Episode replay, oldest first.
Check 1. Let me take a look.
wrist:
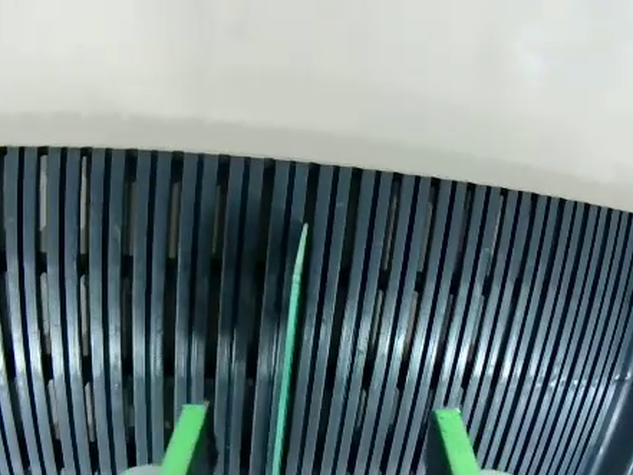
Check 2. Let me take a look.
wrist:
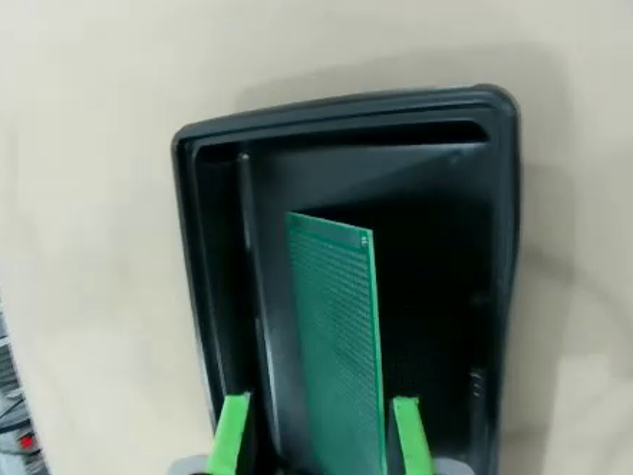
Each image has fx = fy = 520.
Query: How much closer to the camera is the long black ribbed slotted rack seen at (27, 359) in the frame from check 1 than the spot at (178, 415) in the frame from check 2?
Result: 0.125 m
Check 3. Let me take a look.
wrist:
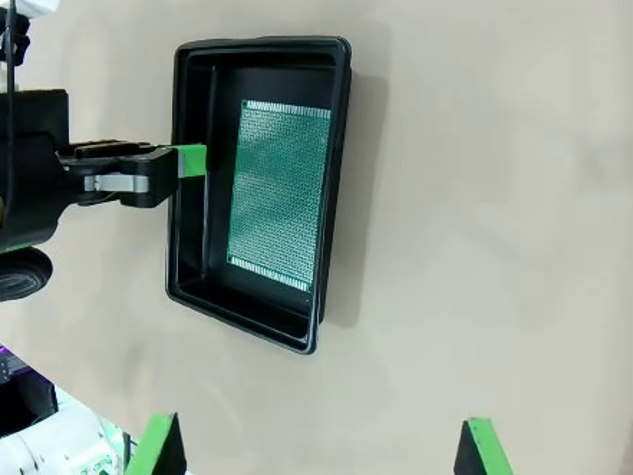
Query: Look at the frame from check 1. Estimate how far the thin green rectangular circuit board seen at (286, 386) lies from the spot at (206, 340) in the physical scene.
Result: approx. 0.036 m
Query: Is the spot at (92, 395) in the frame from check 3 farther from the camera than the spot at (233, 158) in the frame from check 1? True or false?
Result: true
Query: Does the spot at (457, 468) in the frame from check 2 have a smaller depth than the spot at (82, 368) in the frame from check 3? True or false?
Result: true
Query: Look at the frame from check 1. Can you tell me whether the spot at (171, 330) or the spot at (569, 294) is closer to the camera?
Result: the spot at (171, 330)
